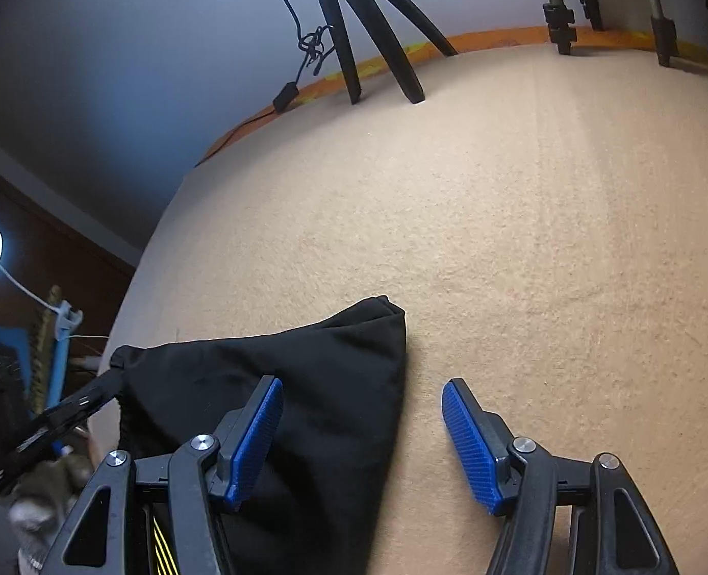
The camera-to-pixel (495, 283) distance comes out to 0.131 metres.
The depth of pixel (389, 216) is 0.183 metres.
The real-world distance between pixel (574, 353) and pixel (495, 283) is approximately 0.048 metres.
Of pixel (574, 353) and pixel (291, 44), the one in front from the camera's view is pixel (574, 353).
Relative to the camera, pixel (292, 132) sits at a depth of 0.324 metres.
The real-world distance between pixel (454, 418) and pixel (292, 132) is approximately 0.334 metres.
